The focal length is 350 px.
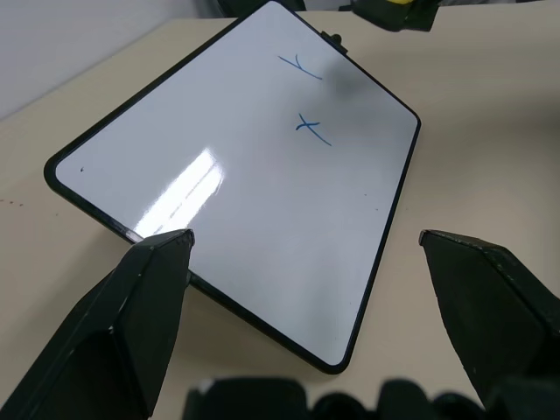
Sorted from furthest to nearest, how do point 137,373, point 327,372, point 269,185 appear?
point 269,185
point 327,372
point 137,373

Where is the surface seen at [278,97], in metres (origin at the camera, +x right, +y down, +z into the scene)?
(-0.002, -0.092, 0.277)

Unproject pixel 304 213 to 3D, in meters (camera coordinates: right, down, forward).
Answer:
(0.016, 0.001, 0.237)

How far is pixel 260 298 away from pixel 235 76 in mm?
170

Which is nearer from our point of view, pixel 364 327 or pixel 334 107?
pixel 364 327

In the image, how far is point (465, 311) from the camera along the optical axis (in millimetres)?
80

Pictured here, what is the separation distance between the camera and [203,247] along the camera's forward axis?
0.636 ft

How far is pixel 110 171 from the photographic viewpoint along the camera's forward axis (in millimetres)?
188

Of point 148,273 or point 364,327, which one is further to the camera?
point 364,327

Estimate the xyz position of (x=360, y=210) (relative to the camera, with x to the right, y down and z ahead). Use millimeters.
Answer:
(60, -1, 262)

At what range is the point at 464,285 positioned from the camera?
8.1 centimetres

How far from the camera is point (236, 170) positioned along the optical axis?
0.746 feet

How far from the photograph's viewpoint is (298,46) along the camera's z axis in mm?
321

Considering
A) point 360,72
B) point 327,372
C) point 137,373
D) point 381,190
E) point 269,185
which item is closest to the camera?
point 137,373

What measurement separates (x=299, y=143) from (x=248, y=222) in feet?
0.276

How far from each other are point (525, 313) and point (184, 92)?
229 millimetres

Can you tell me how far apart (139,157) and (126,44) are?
69.2cm

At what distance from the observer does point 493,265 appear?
71 mm

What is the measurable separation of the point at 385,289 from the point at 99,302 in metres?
0.208

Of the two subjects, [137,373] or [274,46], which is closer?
[137,373]

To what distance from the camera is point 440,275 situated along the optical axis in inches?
3.67

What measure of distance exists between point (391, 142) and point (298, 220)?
0.142m

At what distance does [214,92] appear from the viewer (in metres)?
0.248
